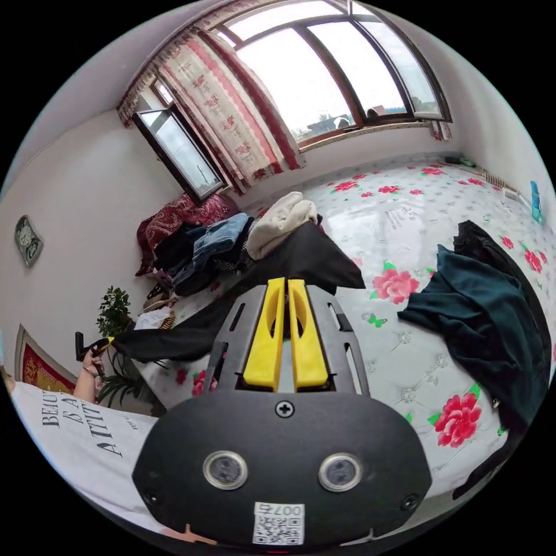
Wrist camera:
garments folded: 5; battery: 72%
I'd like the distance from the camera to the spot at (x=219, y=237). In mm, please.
791 millimeters

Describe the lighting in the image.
Bright daylight, with the window overexposed

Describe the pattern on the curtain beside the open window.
Red floral print on a pale background

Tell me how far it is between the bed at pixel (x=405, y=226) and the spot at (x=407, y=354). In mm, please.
634 millimeters

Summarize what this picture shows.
A gripper with yellow fingers is held over a flower-patterned surface with clothes on it, in a room with a large window and a person partly visible at the left.

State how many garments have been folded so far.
5 garments have been folded so far.

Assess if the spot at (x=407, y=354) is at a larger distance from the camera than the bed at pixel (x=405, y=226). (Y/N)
N

